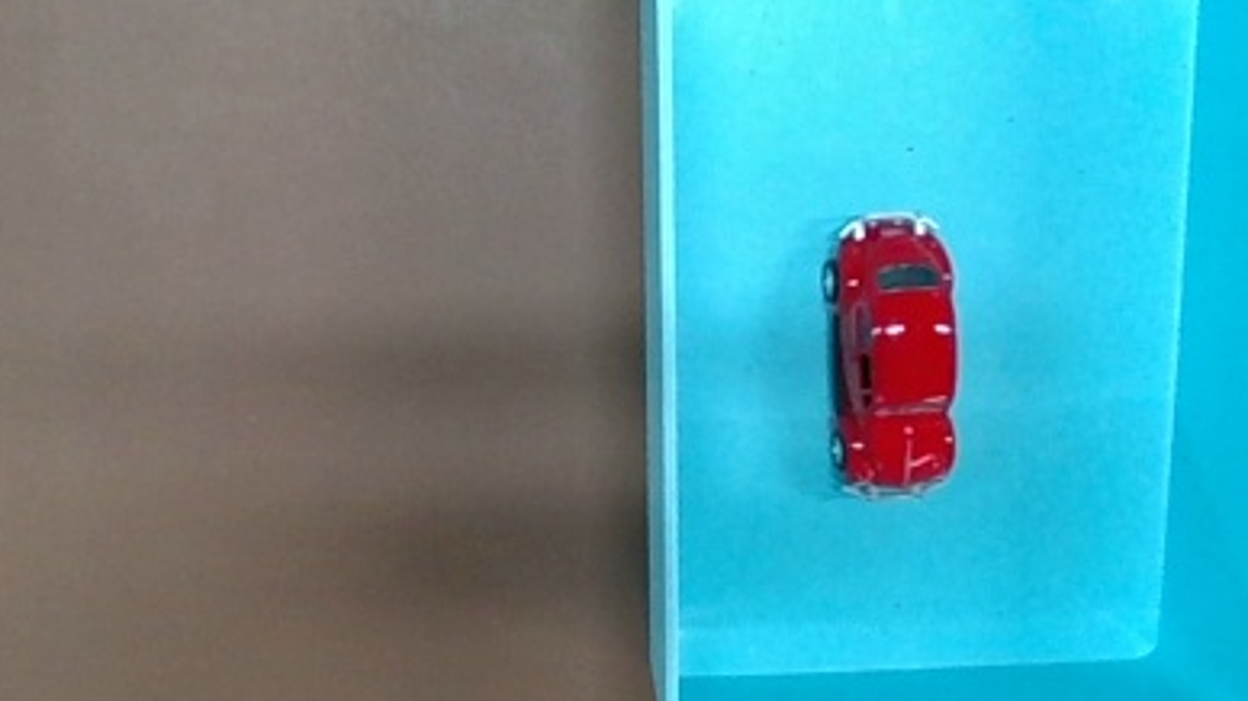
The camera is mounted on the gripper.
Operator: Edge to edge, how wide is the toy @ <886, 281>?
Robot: 1.7 inches
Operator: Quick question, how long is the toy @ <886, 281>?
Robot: 4.3 inches
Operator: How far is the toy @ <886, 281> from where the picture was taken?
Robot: 18.8 inches
